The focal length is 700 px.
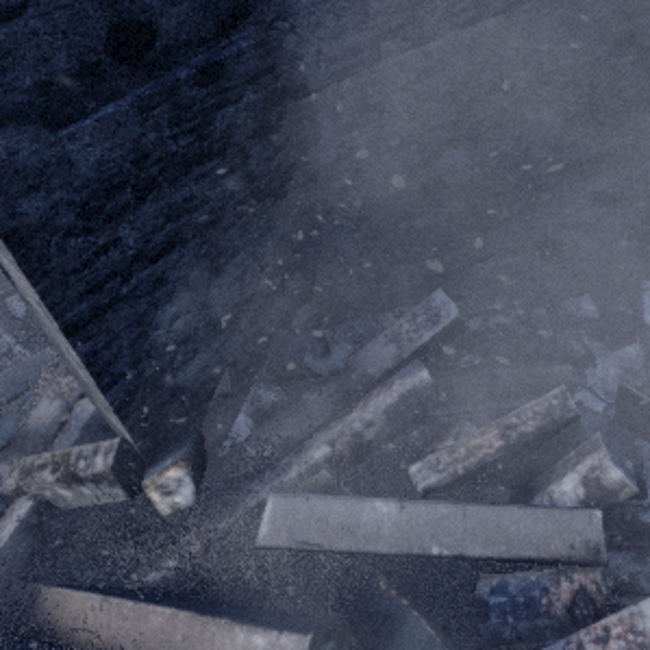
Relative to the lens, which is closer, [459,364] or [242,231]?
[242,231]

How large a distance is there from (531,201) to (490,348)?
0.93 meters

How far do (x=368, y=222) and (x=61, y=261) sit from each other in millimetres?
1645

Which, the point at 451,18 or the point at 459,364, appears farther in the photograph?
the point at 459,364

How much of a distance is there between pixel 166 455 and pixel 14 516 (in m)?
0.83

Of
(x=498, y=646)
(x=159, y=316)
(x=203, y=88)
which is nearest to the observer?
(x=498, y=646)

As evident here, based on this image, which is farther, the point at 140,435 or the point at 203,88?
the point at 140,435

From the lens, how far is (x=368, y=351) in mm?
3958

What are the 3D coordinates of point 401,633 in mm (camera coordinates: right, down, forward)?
(303, 1107, 2721)

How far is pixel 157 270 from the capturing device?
10.8ft

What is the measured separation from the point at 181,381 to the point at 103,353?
49 centimetres

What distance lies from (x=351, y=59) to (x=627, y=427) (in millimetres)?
2407

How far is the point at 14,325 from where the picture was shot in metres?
5.76

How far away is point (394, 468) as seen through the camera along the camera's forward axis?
3628 mm

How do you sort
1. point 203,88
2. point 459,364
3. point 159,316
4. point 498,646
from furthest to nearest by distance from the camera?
point 459,364, point 159,316, point 203,88, point 498,646

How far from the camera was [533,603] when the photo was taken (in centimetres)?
291

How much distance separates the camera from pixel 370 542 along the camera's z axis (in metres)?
3.19

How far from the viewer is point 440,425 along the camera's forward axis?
3737 mm

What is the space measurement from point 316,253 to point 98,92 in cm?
156

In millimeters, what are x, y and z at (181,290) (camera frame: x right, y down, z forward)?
(-653, -188, 3425)

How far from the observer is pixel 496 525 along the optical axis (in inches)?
123

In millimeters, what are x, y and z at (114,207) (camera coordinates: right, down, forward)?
(-857, -509, 3011)

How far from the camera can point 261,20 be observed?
311 centimetres
